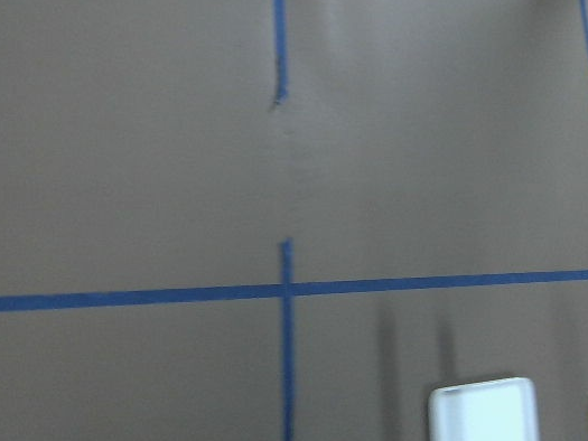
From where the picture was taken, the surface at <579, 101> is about 60.9 cm away.
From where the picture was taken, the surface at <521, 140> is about 56.4 cm away.
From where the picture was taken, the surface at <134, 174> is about 34.1 cm away.
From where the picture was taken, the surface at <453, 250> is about 53.4 cm away.
